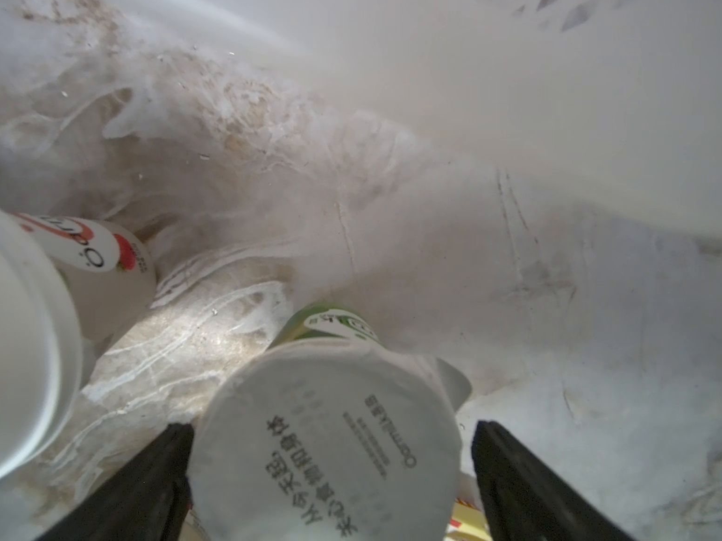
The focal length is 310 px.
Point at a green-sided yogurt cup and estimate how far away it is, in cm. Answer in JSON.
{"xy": [320, 460], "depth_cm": 8.2}
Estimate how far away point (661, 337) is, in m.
0.15
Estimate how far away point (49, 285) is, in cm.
7.3
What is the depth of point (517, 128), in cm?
13.5
